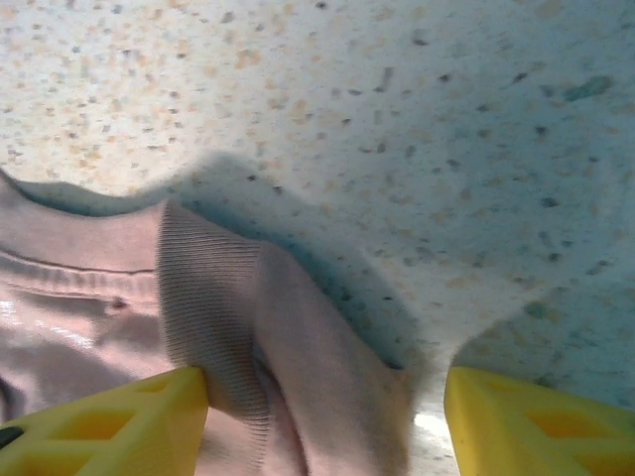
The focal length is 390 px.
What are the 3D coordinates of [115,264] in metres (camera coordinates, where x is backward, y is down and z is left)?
(-0.120, 0.007, 0.063)

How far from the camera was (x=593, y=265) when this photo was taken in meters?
0.076

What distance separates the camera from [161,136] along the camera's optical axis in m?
0.114

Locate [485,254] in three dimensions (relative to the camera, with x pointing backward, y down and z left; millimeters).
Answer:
(-84, 3, -36)

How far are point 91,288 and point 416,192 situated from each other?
0.346 ft

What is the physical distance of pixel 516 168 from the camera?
7.8 cm

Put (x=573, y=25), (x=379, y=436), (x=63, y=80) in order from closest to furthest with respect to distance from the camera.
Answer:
(x=573, y=25)
(x=379, y=436)
(x=63, y=80)

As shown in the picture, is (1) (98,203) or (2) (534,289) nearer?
(2) (534,289)

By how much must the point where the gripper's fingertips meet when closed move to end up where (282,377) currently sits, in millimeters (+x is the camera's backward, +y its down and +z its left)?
(-2, -2, 10)

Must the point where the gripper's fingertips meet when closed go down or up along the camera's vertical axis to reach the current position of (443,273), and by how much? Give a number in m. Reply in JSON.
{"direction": "up", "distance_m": 0.027}

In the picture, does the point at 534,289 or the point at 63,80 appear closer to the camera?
the point at 534,289

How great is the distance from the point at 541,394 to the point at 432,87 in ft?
0.213

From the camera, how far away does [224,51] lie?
0.099 meters

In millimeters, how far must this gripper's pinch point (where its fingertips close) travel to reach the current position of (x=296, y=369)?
8

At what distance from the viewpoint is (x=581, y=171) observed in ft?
0.241

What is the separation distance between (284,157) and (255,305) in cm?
3.8

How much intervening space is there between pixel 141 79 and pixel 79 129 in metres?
0.033

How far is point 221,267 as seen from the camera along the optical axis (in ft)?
0.318

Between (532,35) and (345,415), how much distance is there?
8.9 cm

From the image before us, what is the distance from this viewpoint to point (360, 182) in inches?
3.62

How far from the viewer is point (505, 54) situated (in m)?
0.075

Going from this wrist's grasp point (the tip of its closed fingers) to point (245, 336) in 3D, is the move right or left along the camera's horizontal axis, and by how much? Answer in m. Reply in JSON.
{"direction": "left", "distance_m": 0.020}

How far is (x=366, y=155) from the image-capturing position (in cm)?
9.0

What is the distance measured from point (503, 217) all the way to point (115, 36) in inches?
4.62

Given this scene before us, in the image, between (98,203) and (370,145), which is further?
(98,203)

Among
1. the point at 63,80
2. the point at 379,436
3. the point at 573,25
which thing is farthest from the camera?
the point at 63,80

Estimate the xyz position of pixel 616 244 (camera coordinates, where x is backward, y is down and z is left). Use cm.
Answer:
(-7.4, 0.0, -5.7)
